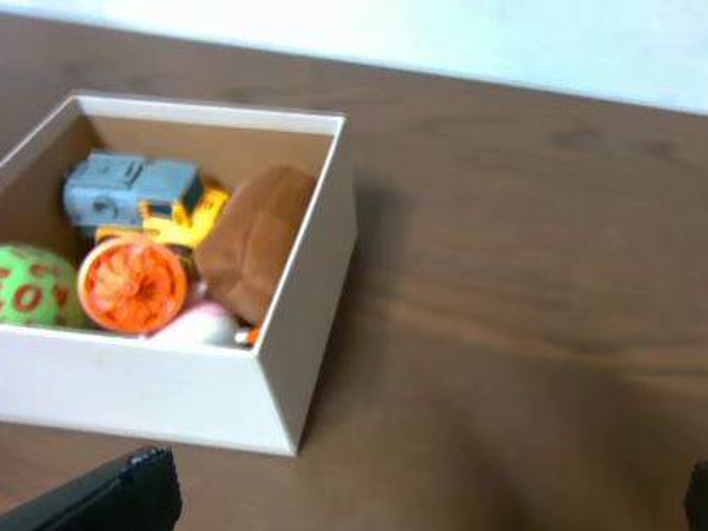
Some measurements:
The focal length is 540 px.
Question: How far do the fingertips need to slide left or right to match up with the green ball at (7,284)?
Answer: Lining my fingers up with the green ball at (7,284) takes a sideways move of 20.2 cm to the left.

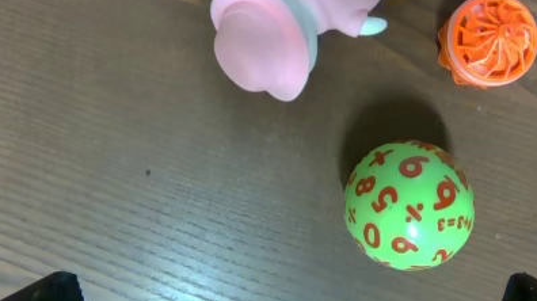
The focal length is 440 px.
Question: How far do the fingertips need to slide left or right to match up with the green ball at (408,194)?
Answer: Lining my fingers up with the green ball at (408,194) takes a sideways move of 5.8 cm to the right.

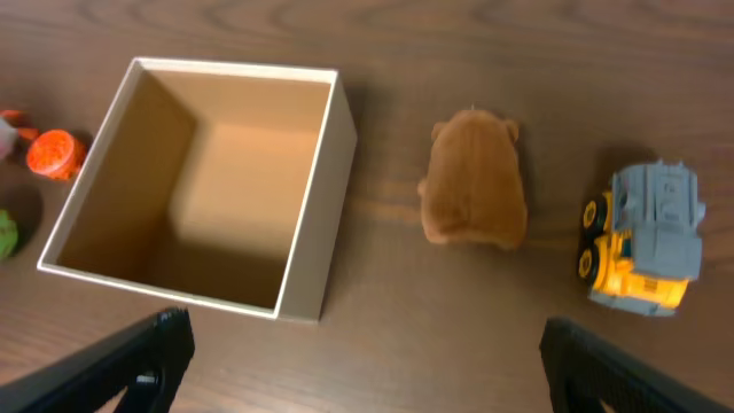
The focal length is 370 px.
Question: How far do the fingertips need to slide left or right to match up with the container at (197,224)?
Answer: Lining my fingers up with the container at (197,224) takes a sideways move of 16.6 cm to the left.

